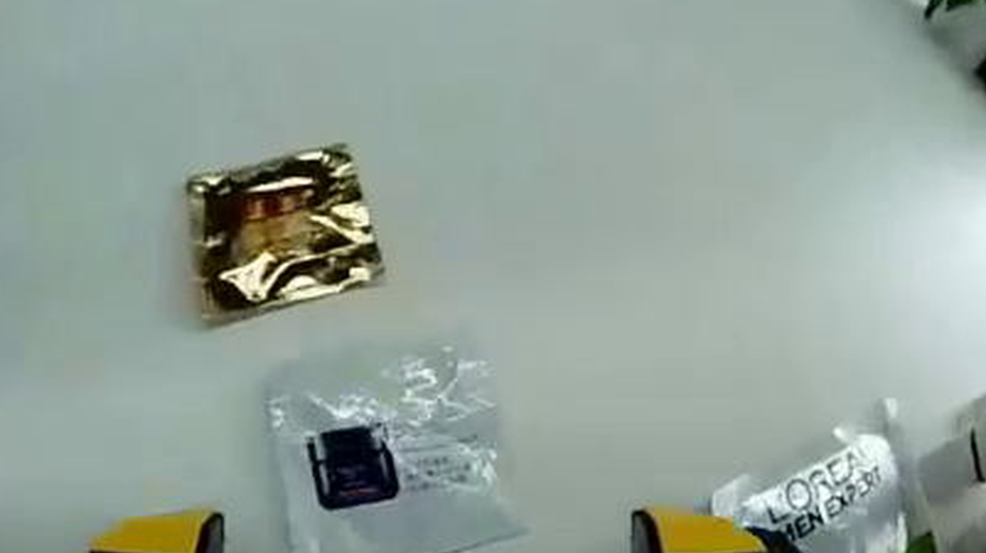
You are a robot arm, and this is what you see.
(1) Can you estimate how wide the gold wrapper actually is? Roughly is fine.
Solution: roughly 6 cm
